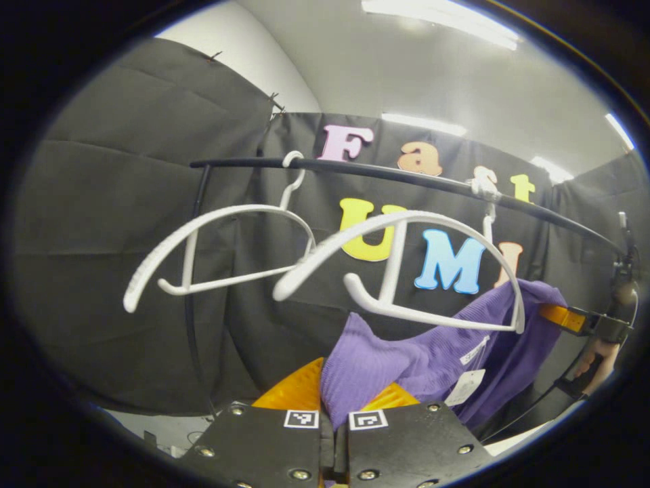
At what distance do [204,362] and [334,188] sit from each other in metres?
1.25

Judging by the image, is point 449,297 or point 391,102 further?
point 391,102

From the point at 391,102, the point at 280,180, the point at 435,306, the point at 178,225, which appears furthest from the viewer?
the point at 391,102

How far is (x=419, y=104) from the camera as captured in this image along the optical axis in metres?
2.11

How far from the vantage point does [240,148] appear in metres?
1.01

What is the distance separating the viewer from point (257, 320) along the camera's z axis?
38.74 inches

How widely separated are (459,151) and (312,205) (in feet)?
2.97

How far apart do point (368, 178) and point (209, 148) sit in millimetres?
823

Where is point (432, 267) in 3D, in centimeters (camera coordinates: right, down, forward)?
(51.0, 12.5, 93.3)

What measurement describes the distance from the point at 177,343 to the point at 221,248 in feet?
1.90

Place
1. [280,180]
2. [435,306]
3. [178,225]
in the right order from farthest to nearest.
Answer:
[280,180] > [435,306] > [178,225]

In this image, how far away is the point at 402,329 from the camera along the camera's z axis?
879 millimetres

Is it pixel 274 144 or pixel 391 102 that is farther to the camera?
pixel 391 102

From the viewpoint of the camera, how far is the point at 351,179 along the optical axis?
1081 millimetres

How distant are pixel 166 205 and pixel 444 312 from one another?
4.449 ft

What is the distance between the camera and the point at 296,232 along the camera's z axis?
1032 millimetres

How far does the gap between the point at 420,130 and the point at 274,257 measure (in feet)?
3.81

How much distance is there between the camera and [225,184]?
96.0 cm

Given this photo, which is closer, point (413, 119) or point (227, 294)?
point (227, 294)

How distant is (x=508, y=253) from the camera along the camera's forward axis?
2.670 feet

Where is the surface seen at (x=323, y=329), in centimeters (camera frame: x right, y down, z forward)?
(-0.6, 45.1, 93.1)

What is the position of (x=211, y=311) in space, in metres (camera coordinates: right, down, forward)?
(-0.563, 0.374, 0.916)

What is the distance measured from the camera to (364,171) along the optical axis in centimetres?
26.2
